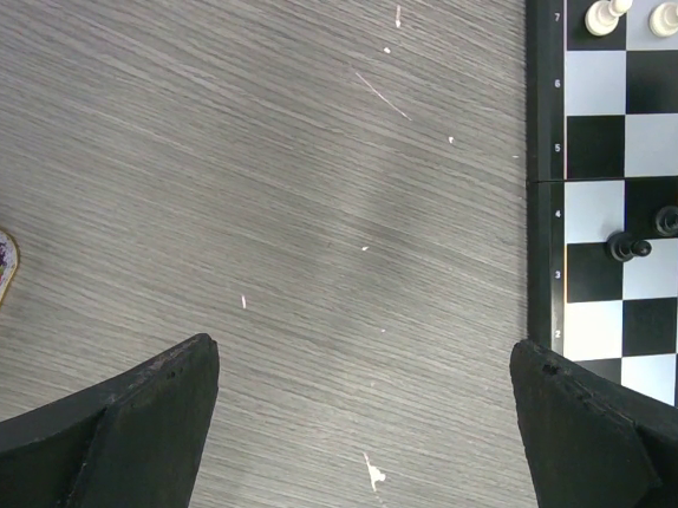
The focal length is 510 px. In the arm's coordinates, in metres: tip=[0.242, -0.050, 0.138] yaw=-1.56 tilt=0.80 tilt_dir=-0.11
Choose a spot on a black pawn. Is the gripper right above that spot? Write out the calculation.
Black pawn: at (624, 247)
Spot straight below the gripper: (338, 301)
Gap right in the picture ≈ 0.145 m
Gap up in the picture ≈ 0.029 m
Picture right, in the arm's axes = (cos(yaw), sin(yaw)) = (cos(-1.56), sin(-1.56)) = (0.011, -1.000)
Picture up, in the arm's axes = (-sin(yaw), cos(yaw)) = (1.000, 0.011)
Move = gap right × picture right + gap up × picture up = 0.145 × (0.011, -1.000) + 0.029 × (1.000, 0.011) = (0.031, -0.145) m
New position = tip + move = (0.242, -0.050) + (0.031, -0.145) = (0.273, -0.195) m
Distance to move = √(0.031² + (-0.145)²) = 0.148 m
Lined up (within 0.02 m)? 0.148 ≥ 0.02, so no
